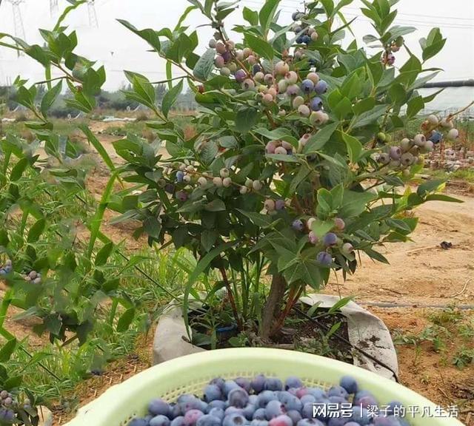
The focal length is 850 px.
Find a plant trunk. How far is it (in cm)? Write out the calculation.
Position in the image: (272, 305)
Opposite edges: (264, 338), (281, 275)
Apparent size = sqrt((281 - 264)^2 + (338 - 275)^2) = 65 px
Actual size ≈ 10.1 cm
Distance from the camera = focal length * actual size / apparent size = 850 * 10.1 / 65 = 132.1 cm
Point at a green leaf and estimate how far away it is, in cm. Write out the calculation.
Position in the image: (171, 97)
Opposite edges: (163, 113), (181, 80)
Apparent size = sqrt((181 - 163)^2 + (113 - 80)^2) = 38 px
Actual size ≈ 5.2 cm
Distance from the camera = focal length * actual size / apparent size = 850 * 5.2 / 38 = 116.3 cm
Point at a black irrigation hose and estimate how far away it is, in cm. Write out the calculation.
Position in the image: (348, 343)
Opposite edges: (293, 306), (399, 380)
Apparent size = sqrt((399 - 293)^2 + (380 - 306)^2) = 129 px
Actual size ≈ 20.1 cm
Distance from the camera = focal length * actual size / apparent size = 850 * 20.1 / 129 = 132.4 cm
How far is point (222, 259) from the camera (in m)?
1.31
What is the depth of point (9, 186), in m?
1.28
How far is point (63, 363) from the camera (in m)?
1.63
